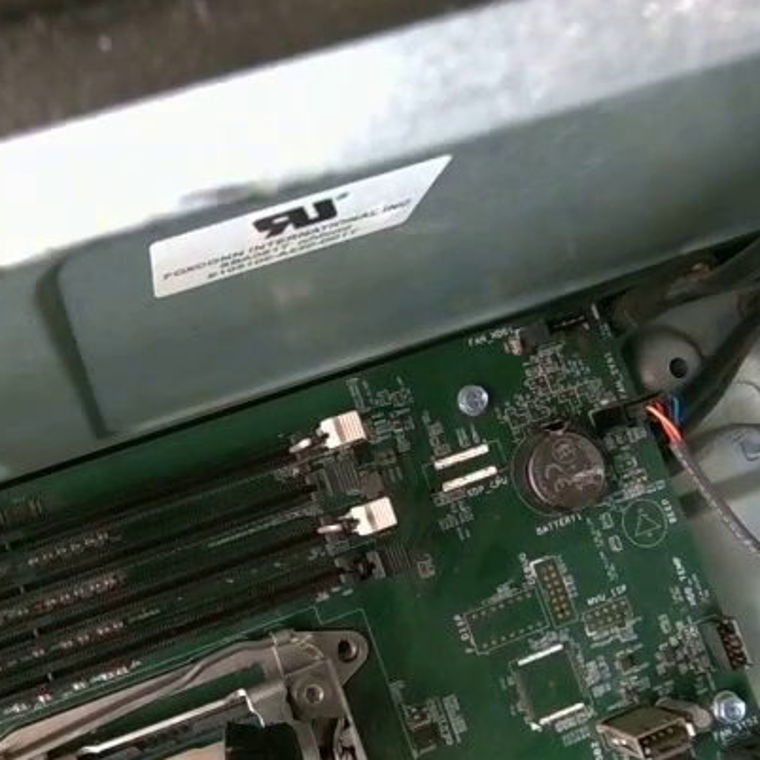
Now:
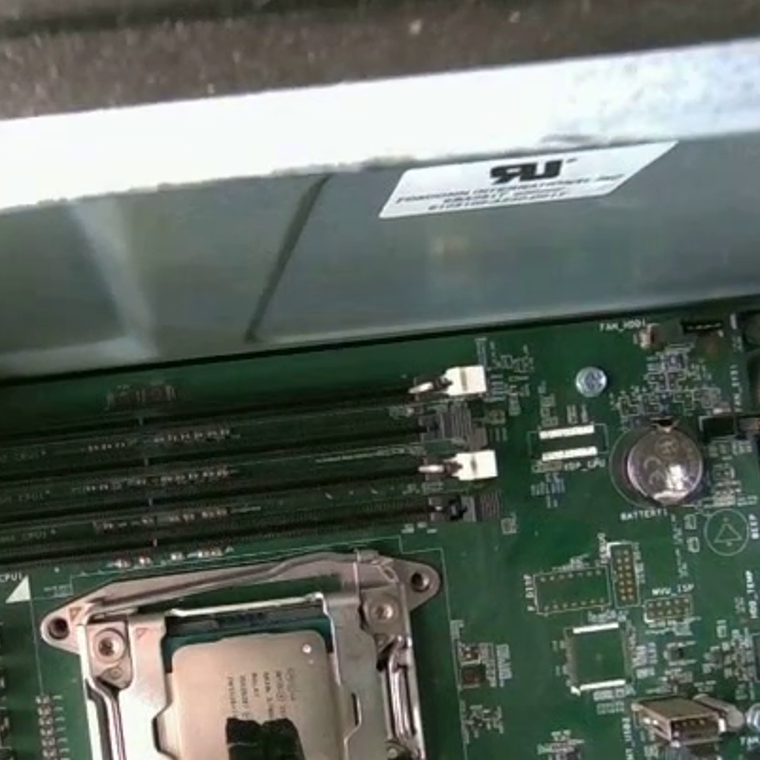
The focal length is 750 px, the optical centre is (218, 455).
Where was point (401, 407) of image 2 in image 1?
[286, 469]
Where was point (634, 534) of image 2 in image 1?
[554, 546]
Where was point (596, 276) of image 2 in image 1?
[443, 299]
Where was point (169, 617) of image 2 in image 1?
[82, 756]
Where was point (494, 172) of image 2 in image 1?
[259, 226]
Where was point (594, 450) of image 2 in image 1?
[493, 470]
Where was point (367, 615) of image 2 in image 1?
[298, 701]
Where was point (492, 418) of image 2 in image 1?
[382, 460]
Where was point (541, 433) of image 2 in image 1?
[436, 464]
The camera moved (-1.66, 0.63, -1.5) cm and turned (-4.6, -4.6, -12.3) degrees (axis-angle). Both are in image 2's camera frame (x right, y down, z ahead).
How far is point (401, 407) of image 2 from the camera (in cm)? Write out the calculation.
Match in image 1: (286, 469)
Lens distortion: small
Without the rotation = (286, 469) rotated by (4.6, 4.6, 12.3) degrees = (349, 430)
Parallax in x = 349 - 401 = -52 px
Pixels from centre = 349 - 218 = 131 px
Depth = (focal length · move right - pixels from centre · move ahead) / parallax = (750 · (-1.66) - 131 · (-1.5)) / (-52) = (-1245 - (-196.5)) / (-52) = -1048.5 / (-52) = 20.2 cm
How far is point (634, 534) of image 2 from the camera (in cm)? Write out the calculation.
Match in image 1: (554, 546)
Lens distortion: small
Without the rotation = (554, 546) rotated by (4.6, 4.6, 12.3) degrees = (603, 566)
Parallax in y = 566 - 534 = 32 px
Pixels from centre = 566 - 455 = 111 px
Depth = (focal length · move down - pixels from centre · move ahead) / parallax = (750 · 0.63 - 111 · (-1.5)) / 32 = (472.5 - (-166.5)) / 32 = 639 / 32 = 20.0 cm
